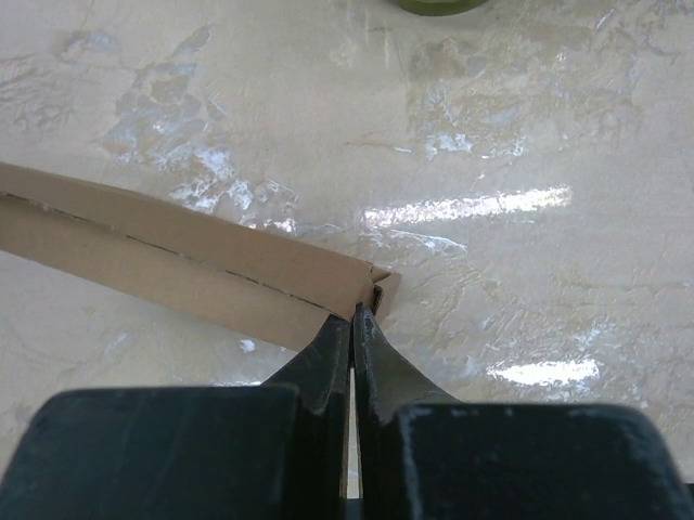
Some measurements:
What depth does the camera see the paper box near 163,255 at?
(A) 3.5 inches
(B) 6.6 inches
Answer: B
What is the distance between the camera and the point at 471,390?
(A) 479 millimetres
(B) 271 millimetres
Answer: B
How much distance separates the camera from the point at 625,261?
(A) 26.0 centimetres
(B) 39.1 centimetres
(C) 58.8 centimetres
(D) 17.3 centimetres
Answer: A
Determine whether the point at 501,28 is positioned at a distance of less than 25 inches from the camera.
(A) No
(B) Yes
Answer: B
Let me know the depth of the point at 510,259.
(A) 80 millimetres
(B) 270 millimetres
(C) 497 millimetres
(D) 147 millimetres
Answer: B
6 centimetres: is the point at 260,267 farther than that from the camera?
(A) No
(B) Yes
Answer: B
